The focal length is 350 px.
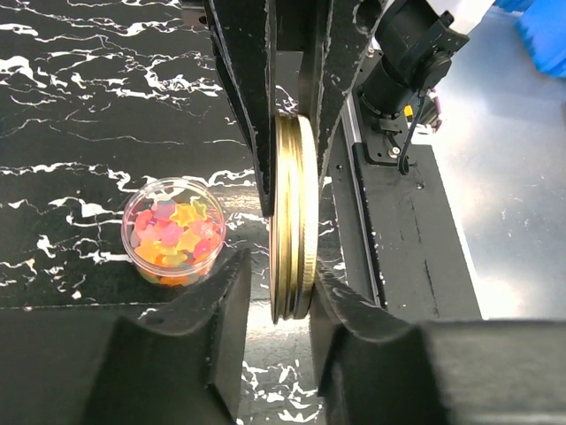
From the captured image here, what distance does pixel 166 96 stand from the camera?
39.7 centimetres

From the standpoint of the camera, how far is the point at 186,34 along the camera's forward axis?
0.442 m

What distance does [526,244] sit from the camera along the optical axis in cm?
45.4

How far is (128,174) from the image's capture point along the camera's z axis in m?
0.349

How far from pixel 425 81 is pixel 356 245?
0.193m

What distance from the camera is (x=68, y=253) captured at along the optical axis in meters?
0.306

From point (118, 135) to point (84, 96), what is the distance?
6.1 cm

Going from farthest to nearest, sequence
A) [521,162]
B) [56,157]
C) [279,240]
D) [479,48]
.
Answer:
1. [479,48]
2. [521,162]
3. [56,157]
4. [279,240]

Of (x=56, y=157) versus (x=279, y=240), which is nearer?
(x=279, y=240)

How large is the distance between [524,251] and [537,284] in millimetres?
44

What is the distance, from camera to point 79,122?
0.357 metres

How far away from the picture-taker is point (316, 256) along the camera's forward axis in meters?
0.109

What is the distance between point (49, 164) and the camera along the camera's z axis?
1.088 ft

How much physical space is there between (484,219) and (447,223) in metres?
0.065

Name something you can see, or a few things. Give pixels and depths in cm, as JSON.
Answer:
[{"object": "candies", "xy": [172, 232], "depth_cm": 29.7}, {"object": "lid", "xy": [294, 220], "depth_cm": 10.6}]

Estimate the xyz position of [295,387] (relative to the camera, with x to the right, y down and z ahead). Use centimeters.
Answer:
(1.1, 15.7, 31.3)

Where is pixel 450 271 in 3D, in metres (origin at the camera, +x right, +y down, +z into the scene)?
(0.195, 0.065, 0.403)

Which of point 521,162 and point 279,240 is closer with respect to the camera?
point 279,240
